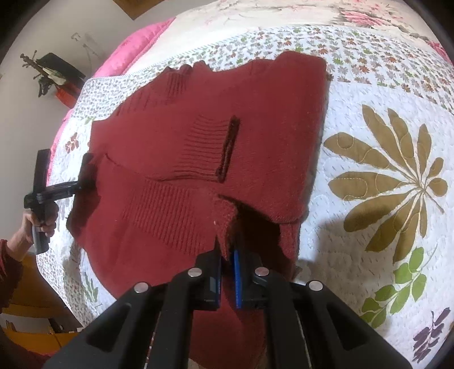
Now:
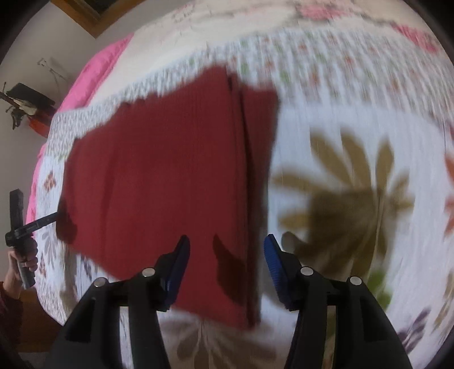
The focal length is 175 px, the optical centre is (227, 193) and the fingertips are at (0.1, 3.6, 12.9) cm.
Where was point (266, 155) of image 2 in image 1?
[322, 119]
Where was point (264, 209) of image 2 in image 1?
[316, 170]
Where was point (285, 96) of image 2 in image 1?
[339, 75]
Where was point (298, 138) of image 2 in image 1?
[351, 111]
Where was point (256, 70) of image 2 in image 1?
[310, 51]
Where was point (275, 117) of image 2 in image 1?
[329, 91]
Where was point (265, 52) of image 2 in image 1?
[318, 39]
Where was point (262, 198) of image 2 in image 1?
[316, 159]
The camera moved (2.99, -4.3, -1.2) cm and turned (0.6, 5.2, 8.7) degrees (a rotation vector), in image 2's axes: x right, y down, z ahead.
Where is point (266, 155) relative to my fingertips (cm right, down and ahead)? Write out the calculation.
Same point in image 1: (322, 119)
Lens distortion: too large to triangulate
Estimated depth ~ 15.6 cm
Right of the camera ~ 3.6 cm
Down from the camera ~ -3.5 cm
Offset = (right, down, depth) - fingertips = (3.6, -3.5, 15.6) - (0.1, 3.6, 12.9) = (3.5, -7.1, 2.7) cm
If I closed now, would that point be between the fingertips? no
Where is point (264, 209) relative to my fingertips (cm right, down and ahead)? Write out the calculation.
Same point in image 1: (316, 170)
Lens distortion: significant, but it mostly cancels in the depth
Corrected for the turn = (316, 170) rotated by (-0.6, -5.2, -8.7) degrees = (293, 161)
Shift in y = 161 - 209 = -48 px
Pixels from centre = 161 - 193 = -32 px
Depth = (focal length * move down - pixels from centre * move ahead) / shift = (175 * (-4.3) - (-32) * (-1.2)) / (-48) = (-752.5 - 38.4) / (-48) = -790.9 / (-48) = 16.5 cm
Right of the camera = (x - centre x) * depth / focal length = (264 - 227) * 16.5 / 175 = 3.5 cm
Down from the camera = (y - centre y) * depth / focal length = (209 - 193) * 16.5 / 175 = 1.5 cm
Offset = (right, down, depth) - fingertips = (3.5, 1.5, 16.5) - (0.1, 3.6, 12.9) = (3.4, -2.1, 3.6) cm
If I closed now, would that point be between the fingertips? no
